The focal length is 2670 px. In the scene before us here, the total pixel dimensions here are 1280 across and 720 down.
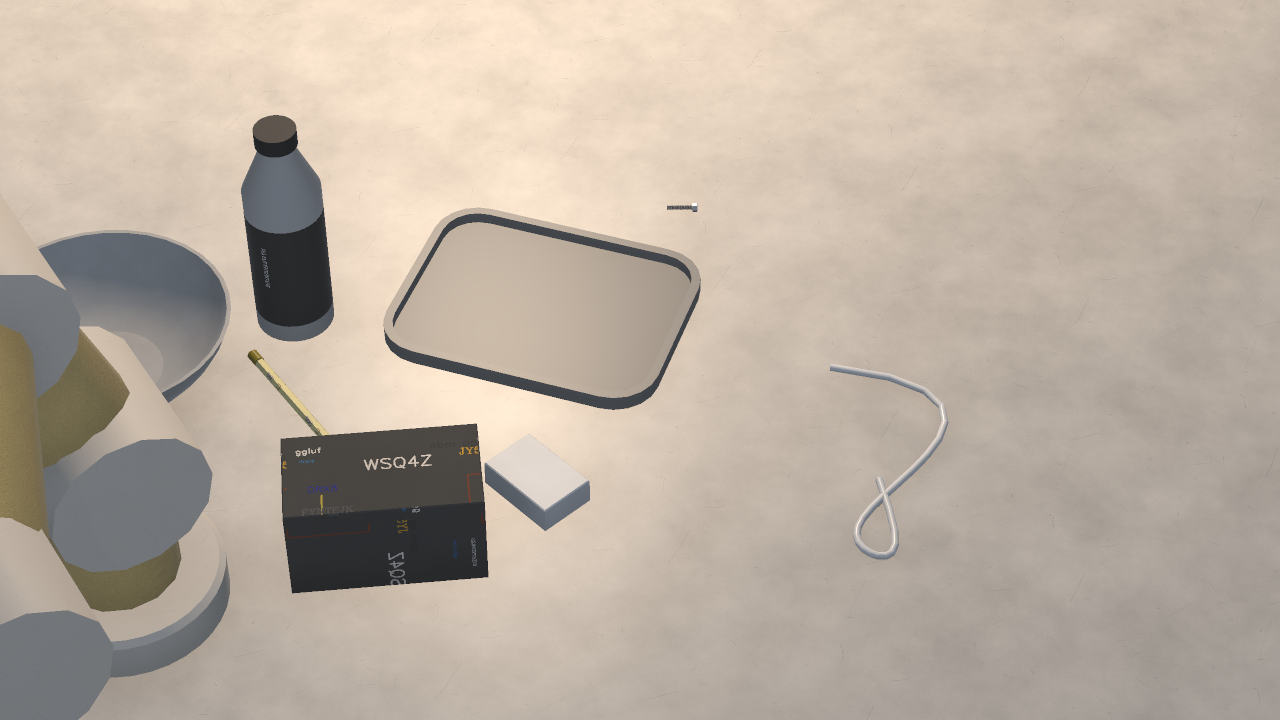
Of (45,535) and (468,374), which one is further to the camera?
(468,374)

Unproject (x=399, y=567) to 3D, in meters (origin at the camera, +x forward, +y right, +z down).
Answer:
(1.758, -0.158, 0.137)

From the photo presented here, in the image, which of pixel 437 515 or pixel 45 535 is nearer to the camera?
pixel 45 535

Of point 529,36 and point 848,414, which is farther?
point 529,36

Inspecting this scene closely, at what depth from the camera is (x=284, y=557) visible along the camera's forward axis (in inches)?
70.36

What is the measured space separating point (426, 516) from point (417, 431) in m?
0.069

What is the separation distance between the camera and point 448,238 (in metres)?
2.011

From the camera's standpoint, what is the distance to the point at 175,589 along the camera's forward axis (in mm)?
1721

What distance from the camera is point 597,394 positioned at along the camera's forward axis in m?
1.882

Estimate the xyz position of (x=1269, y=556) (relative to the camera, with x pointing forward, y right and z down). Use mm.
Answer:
(1794, 423, 132)

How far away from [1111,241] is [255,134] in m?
0.651

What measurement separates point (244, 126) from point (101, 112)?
0.116 m

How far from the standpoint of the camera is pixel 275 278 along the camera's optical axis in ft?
6.206

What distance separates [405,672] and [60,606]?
1.258 feet

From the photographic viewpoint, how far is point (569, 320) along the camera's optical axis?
1.948 m

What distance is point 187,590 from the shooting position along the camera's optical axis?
1.720 m

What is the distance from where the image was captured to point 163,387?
1893 mm
